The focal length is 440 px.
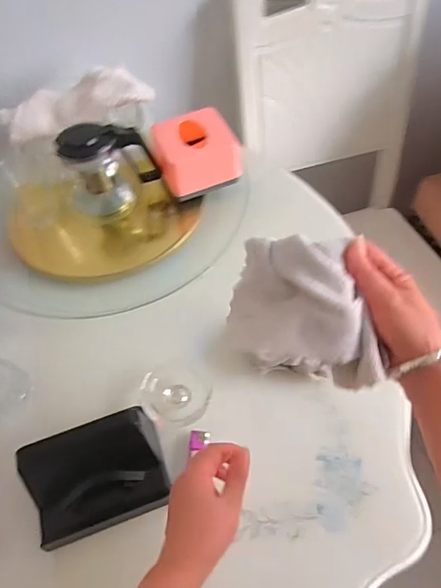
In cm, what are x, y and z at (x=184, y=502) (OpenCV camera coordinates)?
(-3.0, 17.4, 36.9)

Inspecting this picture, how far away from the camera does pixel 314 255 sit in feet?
1.07

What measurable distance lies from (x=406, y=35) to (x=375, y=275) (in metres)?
0.80

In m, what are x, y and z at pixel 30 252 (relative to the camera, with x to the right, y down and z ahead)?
(-0.311, -0.067, 0.724)

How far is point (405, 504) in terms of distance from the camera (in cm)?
47.5

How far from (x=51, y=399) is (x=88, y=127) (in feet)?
1.23

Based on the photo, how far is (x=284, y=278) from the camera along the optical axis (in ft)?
1.09

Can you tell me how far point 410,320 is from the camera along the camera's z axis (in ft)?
1.03

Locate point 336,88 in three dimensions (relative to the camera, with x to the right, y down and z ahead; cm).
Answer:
(24.3, -43.3, 92.8)

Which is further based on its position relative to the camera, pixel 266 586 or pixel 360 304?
pixel 266 586

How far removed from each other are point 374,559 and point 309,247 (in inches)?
13.97

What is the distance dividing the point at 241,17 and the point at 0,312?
634mm

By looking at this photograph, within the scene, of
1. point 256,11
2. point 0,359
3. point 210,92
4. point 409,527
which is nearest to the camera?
point 409,527

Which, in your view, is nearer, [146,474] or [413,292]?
[413,292]

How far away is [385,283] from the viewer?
323 mm

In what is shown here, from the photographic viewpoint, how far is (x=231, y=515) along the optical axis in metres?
0.36

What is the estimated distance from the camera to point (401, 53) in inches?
35.71

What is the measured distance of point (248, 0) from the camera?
758 mm

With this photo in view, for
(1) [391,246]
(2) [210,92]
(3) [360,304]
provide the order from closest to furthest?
(3) [360,304], (2) [210,92], (1) [391,246]

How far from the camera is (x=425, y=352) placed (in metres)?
0.31

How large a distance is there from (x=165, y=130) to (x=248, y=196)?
0.17m

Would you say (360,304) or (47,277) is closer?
(360,304)

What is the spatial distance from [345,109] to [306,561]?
86.6 centimetres
